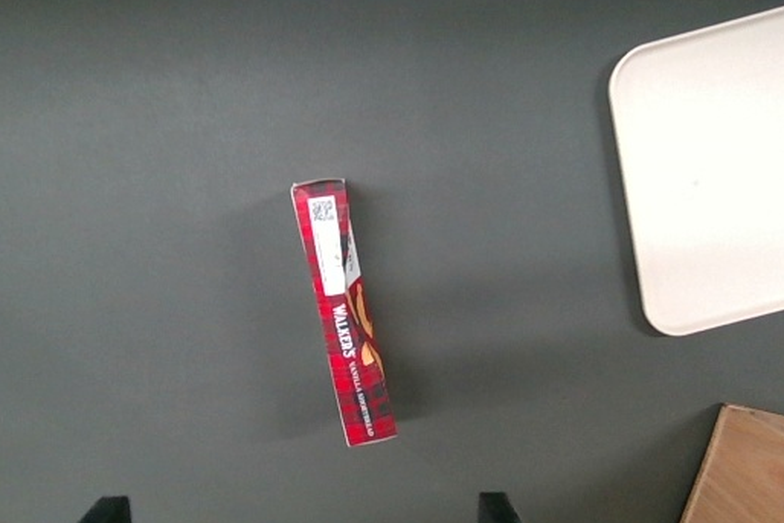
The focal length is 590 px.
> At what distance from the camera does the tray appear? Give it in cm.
53.2 cm
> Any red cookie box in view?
yes
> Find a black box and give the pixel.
not in frame
